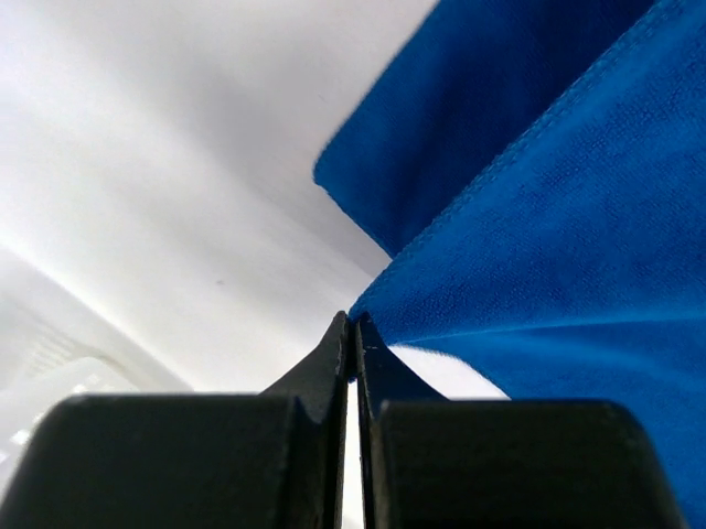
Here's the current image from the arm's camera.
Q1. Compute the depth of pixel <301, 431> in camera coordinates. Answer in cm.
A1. Around 4.2 cm.

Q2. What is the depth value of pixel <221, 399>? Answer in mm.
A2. 36 mm or so.

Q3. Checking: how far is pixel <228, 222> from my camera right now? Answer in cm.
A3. Around 20.9 cm.

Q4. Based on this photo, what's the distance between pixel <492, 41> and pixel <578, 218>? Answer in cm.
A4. ~6.9 cm

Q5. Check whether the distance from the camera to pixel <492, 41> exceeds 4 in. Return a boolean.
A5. True

